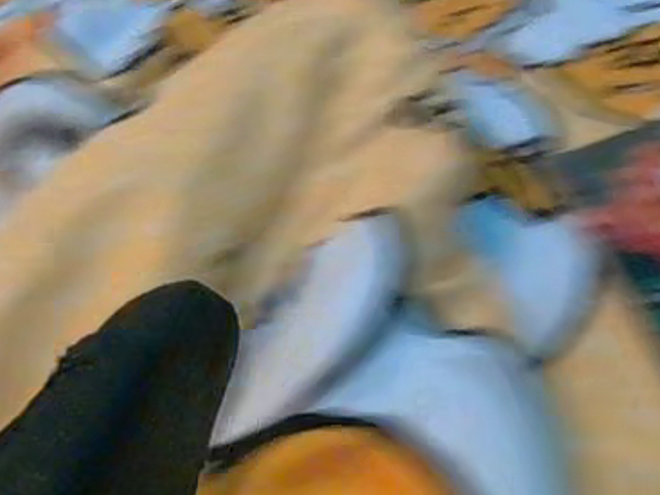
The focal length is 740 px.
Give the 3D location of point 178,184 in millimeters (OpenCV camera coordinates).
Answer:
(-63, -26, 319)

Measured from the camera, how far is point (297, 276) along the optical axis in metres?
0.292

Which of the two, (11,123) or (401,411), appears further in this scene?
(11,123)

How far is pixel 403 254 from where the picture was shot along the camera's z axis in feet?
0.893

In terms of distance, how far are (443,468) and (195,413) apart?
5.45 inches

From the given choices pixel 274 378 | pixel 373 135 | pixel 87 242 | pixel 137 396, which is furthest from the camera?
pixel 373 135

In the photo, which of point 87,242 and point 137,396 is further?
point 87,242

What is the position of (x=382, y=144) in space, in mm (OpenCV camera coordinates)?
(25, -48, 350)

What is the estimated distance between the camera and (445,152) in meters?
0.335

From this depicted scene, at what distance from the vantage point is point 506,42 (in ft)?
1.702

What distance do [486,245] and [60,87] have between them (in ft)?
0.860

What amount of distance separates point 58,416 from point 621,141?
0.372 metres

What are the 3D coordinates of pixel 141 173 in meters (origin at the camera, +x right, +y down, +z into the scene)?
(-0.082, -0.031, 0.330)

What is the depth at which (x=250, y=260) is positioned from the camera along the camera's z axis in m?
0.307

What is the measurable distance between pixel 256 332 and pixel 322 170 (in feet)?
0.321

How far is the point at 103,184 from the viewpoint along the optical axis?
33.2cm

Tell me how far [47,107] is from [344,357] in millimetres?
282

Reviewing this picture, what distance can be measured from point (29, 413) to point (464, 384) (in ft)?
0.583

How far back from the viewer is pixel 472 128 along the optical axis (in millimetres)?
431

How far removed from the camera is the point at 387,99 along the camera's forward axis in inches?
14.77

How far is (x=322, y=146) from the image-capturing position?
0.357m

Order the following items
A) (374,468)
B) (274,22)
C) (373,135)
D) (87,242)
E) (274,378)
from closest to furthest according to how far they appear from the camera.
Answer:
1. (374,468)
2. (274,378)
3. (87,242)
4. (373,135)
5. (274,22)

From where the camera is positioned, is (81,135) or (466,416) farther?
(81,135)
